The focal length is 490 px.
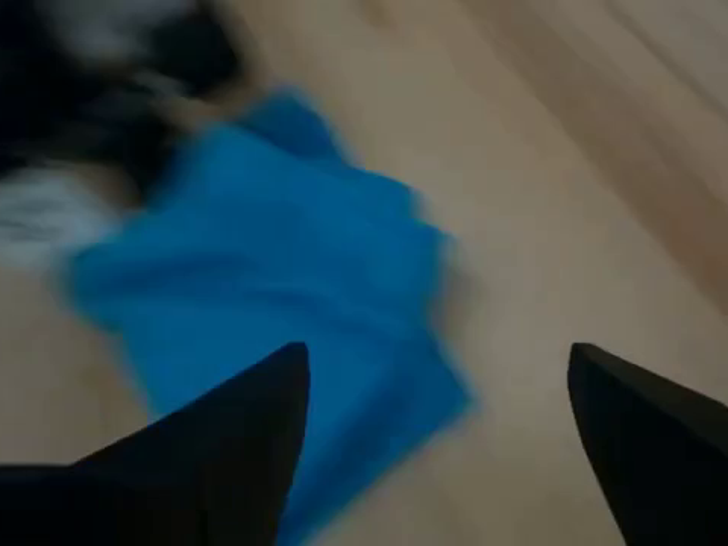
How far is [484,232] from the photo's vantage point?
0.198 m

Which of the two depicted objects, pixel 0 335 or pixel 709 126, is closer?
pixel 709 126

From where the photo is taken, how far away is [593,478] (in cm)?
15.7

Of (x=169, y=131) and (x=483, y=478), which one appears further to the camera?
(x=169, y=131)

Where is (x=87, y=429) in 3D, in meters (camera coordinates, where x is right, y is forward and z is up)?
(-0.131, 0.240, -0.074)

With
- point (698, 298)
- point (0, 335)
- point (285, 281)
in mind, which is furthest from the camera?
point (0, 335)

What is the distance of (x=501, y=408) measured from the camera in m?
0.174

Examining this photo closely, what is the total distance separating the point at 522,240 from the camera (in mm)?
192

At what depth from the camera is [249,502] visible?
7.3 cm

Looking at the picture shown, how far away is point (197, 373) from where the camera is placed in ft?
0.675

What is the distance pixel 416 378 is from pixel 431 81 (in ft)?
0.456

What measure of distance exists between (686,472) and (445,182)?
6.35 inches

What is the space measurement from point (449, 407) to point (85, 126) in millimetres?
187

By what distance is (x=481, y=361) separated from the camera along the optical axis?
182 millimetres

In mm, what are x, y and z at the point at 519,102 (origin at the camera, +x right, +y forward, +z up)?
(68, 212, 74)

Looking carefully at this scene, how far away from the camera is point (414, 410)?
0.186m

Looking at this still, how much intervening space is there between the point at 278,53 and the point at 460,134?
0.401 feet

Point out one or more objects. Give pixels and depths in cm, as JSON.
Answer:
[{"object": "blue garment", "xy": [269, 288], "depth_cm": 21.2}]
